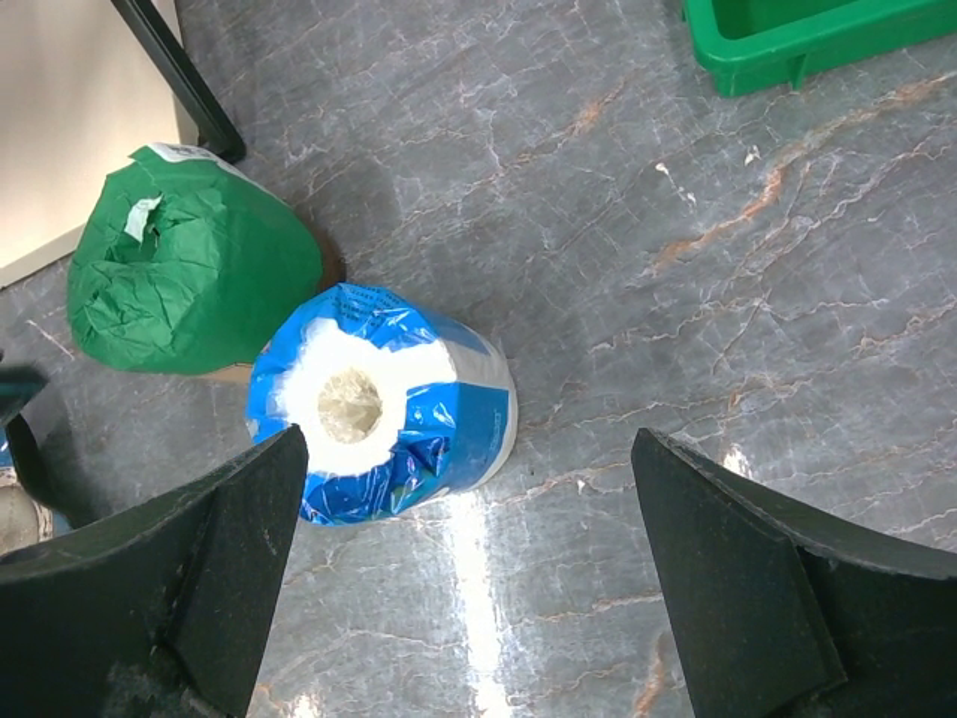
Q: Placing cropped thumbnails of the blue roll at (382, 406) and the green roll at (187, 269) side by side in their original left-to-right order, which would be at the left end, the green roll at (187, 269) or the blue roll at (382, 406)?
A: the green roll
Q: If the photo were rotated 180 degrees, would the blue roll at (382, 406) be to the left or right of the green roll at (187, 269)?
A: left
Q: Zoomed in at the top of this image and scrolling down, which of the blue roll at (382, 406) or the green roll at (187, 269) comes into view first?
A: the green roll
